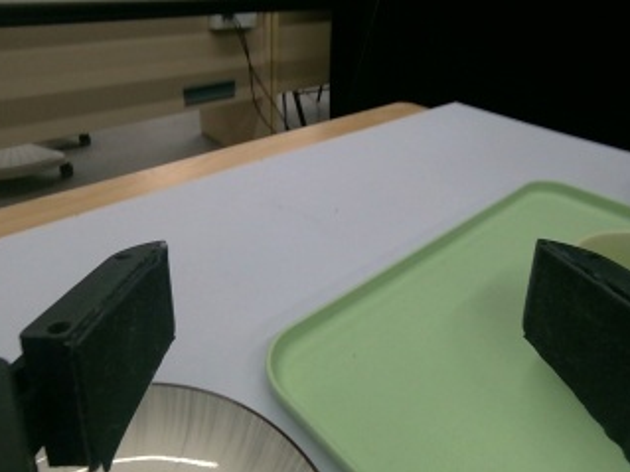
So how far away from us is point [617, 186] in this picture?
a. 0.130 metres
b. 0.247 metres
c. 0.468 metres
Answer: c
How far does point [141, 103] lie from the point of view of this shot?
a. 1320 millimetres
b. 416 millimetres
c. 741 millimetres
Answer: a
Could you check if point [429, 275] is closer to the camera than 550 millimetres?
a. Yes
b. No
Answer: a
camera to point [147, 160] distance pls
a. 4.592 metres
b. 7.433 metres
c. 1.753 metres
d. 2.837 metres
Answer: c
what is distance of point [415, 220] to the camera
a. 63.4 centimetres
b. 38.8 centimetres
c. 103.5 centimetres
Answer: b
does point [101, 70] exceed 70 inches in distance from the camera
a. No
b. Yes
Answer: a
